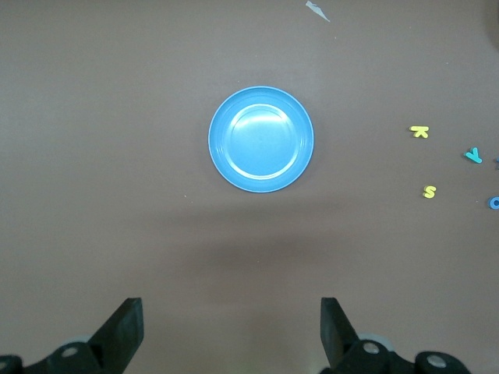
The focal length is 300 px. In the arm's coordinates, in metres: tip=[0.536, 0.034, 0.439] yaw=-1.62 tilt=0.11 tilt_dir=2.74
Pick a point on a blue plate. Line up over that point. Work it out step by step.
Blue plate: at (261, 139)
Where the gripper would land: (255, 179)
Error right in the image ≈ 0.014 m
Error up in the image ≈ 0.076 m
Image right, in the arm's axes = (cos(yaw), sin(yaw)) = (cos(-1.62), sin(-1.62)) = (-0.049, -0.999)
Image up, in the arm's axes = (-sin(yaw), cos(yaw)) = (0.999, -0.049)
Move = error right × image right + error up × image up = 0.014 × (-0.049, -0.999) + 0.076 × (0.999, -0.049) = (0.075, -0.018) m
Goal = tip + move = (0.536, 0.034) + (0.075, -0.018) = (0.611, 0.016) m
Distance to move = √(0.075² + (-0.018)²) = 0.077 m
Lined up before the move (within 0.02 m)? 0.077 ≥ 0.02, so no
